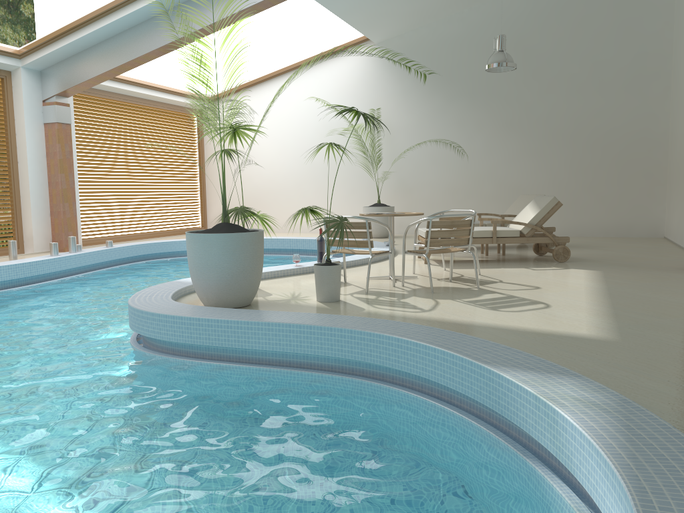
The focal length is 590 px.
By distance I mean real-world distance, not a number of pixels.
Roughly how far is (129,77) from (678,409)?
458 inches

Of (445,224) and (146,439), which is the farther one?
(445,224)

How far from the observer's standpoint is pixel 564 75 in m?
11.5

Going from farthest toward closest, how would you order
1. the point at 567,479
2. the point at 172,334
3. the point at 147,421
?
the point at 172,334 > the point at 147,421 > the point at 567,479

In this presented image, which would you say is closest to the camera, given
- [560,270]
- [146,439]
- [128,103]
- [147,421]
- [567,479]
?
[567,479]

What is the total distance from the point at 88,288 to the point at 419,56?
828cm

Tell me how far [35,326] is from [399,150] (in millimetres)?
8912

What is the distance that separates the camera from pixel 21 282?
811 cm

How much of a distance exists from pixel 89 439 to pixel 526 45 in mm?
11268

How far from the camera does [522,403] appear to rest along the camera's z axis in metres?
2.69

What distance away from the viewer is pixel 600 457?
6.60ft

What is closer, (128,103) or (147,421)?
(147,421)

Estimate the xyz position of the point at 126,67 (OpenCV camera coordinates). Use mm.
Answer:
(-3447, -3030, 9478)

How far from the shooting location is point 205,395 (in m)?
3.61

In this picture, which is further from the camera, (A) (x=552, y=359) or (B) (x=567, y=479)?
(A) (x=552, y=359)

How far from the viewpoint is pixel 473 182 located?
12392 millimetres

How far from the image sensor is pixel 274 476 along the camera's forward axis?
2.57 meters

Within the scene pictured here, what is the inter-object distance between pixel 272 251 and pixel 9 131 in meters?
4.95

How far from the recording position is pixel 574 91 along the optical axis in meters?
11.5

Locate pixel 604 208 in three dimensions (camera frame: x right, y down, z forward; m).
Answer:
(5.11, -0.93, 11.52)

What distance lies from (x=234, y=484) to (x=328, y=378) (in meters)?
1.46

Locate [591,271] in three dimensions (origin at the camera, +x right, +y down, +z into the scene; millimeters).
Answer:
(2886, 174, 6853)

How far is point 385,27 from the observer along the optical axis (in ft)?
39.3
